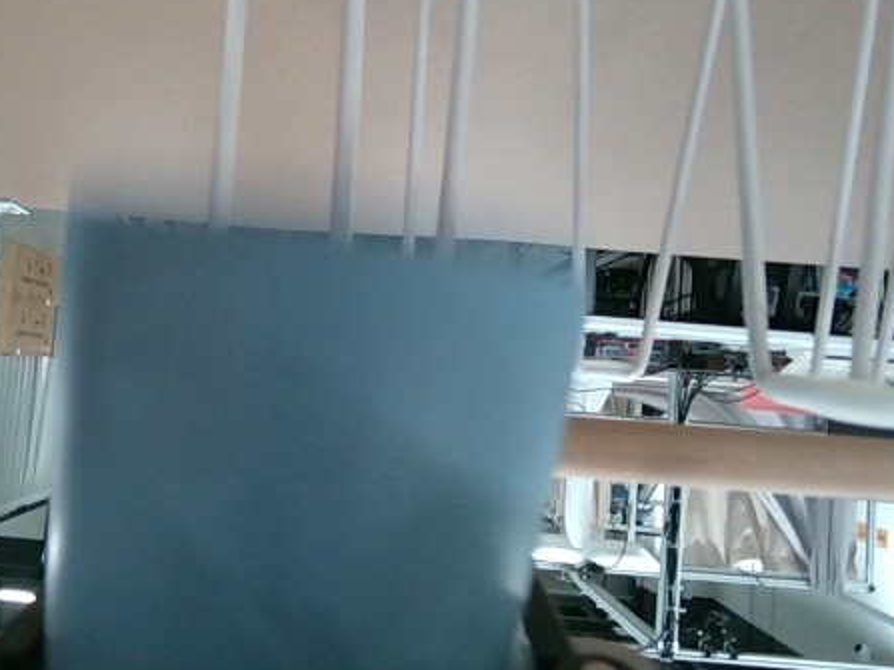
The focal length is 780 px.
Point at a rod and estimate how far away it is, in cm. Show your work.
Location: (781, 465)
Opposite edges: (767, 491), (772, 431)
Size in the image = √((772 − 767)² + (491 − 431)²) = 60 px
True size ≈ 1.3 cm
Depth = focal length × true size / size in the image = 780 × 1.3 / 60 = 16.9 cm
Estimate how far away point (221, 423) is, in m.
0.091
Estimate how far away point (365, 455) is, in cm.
9.3
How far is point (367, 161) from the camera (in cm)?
57.4
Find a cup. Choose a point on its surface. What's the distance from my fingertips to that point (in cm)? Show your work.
Where the fingertips would meet: pixel (297, 609), depth ≈ 16.4 cm
Cup: pixel (303, 491), depth ≈ 9.3 cm
Ahead = object depth − fingertip depth = 9.3 − 16.4 = -7.1 cm
Right of the fingertips ≈ 0.5 cm
Down from the fingertips ≈ -4.1 cm
Distance = √(ahead² + right² + down²) = √((-7.1)² + 0.5² + (-4.1)²) = 8.2 cm
